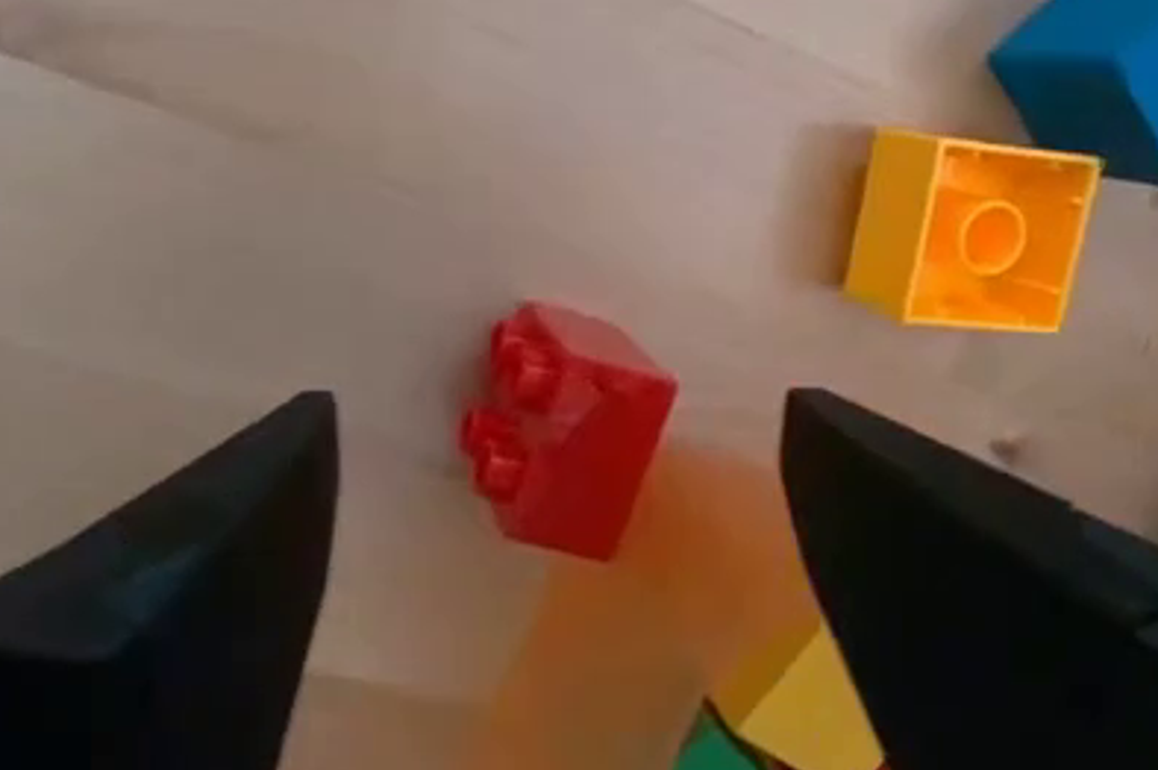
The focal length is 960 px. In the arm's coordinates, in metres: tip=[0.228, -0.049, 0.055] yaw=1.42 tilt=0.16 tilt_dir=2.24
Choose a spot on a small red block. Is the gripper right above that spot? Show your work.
Small red block: pixel (562, 427)
Going straight down, the gripper lands at: (513, 293)
Gap right in the image ≈ 0.004 m
Gap up in the image ≈ -0.015 m
Image right, in the arm's axes = (cos(yaw), sin(yaw)) = (cos(1.42), sin(1.42)) = (0.150, 0.989)
Image up, in the arm's axes = (-sin(yaw), cos(yaw)) = (-0.989, 0.150)
Move = gap right * image right + gap up * image up = 0.004 * (0.150, 0.989) + (-0.015) * (-0.989, 0.150) = (0.015, 0.002) m
Target = tip + move = (0.228, -0.049) + (0.015, 0.002) = (0.243, -0.047) m
Distance to move = sqrt(0.015^2 + 0.002^2) = 0.015 m
Lined up (within 0.02 m)? 0.015 < 0.02, so yes
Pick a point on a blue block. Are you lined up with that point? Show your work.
Blue block: pixel (1153, 54)
Going straight down, the gripper lands at: (513, 293)
Gap right in the image ≈ 0.102 m
Gap up in the image ≈ 0.043 m
Image right, in the arm's axes = (cos(yaw), sin(yaw)) = (cos(1.42), sin(1.42)) = (0.150, 0.989)
Image up, in the arm's axes = (-sin(yaw), cos(yaw)) = (-0.989, 0.150)
Move = gap right * image right + gap up * image up = 0.102 * (0.150, 0.989) + 0.043 * (-0.989, 0.150) = (-0.027, 0.107) m
Target = tip + move = (0.228, -0.049) + (-0.027, 0.107) = (0.201, 0.058) m
Distance to move = sqrt((-0.027)^2 + 0.107^2) = 0.110 m
Lined up (within 0.02 m)? 0.110 >= 0.02, so no
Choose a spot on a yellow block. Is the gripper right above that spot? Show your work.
Yellow block: pixel (974, 227)
Going straight down, the gripper lands at: (513, 293)
Gap right in the image ≈ 0.079 m
Gap up in the image ≈ 0.013 m
Image right, in the arm's axes = (cos(yaw), sin(yaw)) = (cos(1.42), sin(1.42)) = (0.150, 0.989)
Image up, in the arm's axes = (-sin(yaw), cos(yaw)) = (-0.989, 0.150)
Move = gap right * image right + gap up * image up = 0.079 * (0.150, 0.989) + 0.013 * (-0.989, 0.150) = (-0.001, 0.080) m
Target = tip + move = (0.228, -0.049) + (-0.001, 0.080) = (0.227, 0.031) m
Distance to move = sqrt((-0.001)^2 + 0.080^2) = 0.080 m
Lined up (within 0.02 m)? 0.080 >= 0.02, so no
